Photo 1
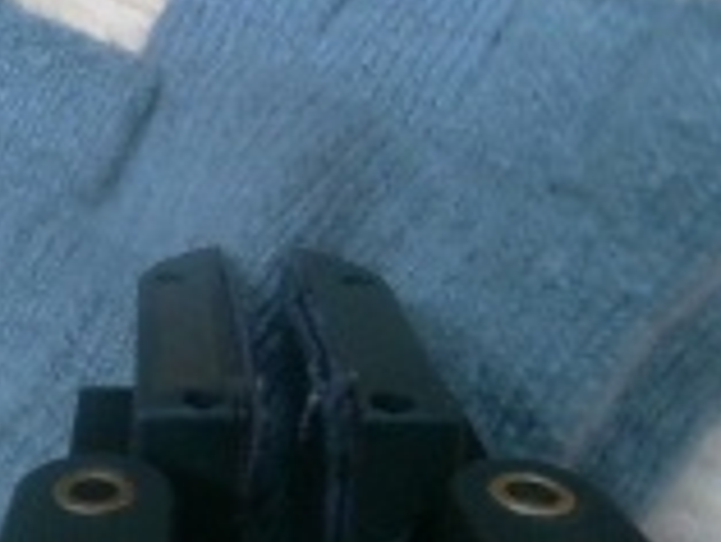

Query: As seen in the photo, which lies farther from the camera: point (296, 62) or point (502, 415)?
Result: point (296, 62)
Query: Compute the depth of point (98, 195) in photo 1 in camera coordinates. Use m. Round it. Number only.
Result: 0.11
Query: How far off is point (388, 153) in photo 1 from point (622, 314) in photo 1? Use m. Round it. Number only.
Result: 0.03
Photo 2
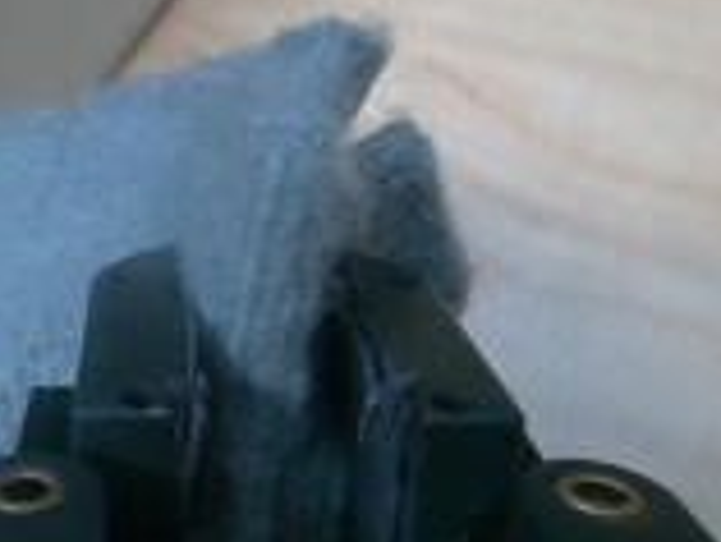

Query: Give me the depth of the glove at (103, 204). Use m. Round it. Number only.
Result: 0.14
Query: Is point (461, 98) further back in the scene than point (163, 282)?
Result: Yes.
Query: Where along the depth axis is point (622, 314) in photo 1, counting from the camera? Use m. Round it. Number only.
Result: 0.11
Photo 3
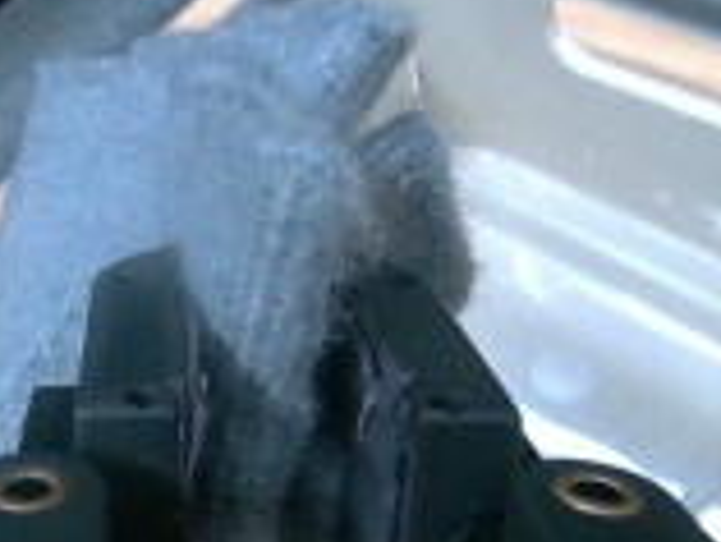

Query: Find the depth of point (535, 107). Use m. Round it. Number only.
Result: 0.29
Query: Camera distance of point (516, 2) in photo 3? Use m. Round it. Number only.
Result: 0.27
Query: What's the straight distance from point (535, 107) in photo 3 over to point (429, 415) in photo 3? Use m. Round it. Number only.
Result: 0.23
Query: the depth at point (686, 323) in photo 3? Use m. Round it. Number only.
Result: 0.28
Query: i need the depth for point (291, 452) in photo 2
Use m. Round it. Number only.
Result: 0.09
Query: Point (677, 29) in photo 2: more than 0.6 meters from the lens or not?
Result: No.
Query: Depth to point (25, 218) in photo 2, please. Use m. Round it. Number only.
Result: 0.15
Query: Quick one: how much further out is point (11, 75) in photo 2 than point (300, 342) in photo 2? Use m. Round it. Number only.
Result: 0.15
